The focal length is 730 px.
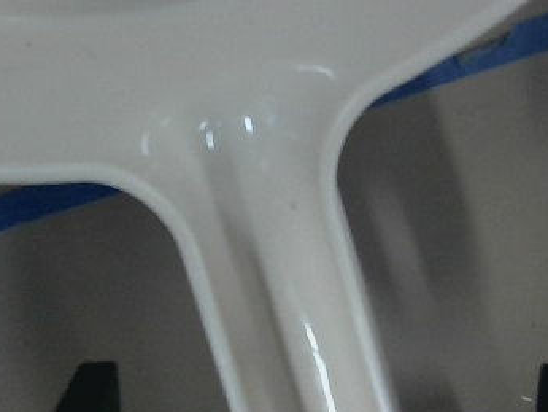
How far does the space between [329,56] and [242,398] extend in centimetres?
8.0

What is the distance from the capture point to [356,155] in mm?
196

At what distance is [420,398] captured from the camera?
229 mm

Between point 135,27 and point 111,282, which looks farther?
point 111,282

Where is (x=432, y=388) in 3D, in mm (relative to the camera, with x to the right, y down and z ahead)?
(49, 56, 228)

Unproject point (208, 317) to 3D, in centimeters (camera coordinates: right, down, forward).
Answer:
(-1.4, 2.5, 16.4)

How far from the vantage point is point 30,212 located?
0.638 ft

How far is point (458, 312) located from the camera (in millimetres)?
218

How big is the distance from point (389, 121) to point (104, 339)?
101 millimetres

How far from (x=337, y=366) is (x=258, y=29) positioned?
0.264 ft

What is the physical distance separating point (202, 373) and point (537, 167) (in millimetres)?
112

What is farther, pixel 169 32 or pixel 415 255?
pixel 415 255

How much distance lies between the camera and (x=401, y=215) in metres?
0.204

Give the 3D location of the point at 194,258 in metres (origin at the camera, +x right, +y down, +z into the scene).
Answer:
(-0.018, 0.012, 0.165)

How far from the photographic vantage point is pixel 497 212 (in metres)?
0.206

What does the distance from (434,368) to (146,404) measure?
0.087m

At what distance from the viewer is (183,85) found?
17.1 centimetres

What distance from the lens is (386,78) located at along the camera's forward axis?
0.171 m

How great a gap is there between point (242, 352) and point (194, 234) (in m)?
0.028

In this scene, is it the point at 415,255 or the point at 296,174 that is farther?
the point at 415,255

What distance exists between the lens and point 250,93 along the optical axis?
0.553 feet
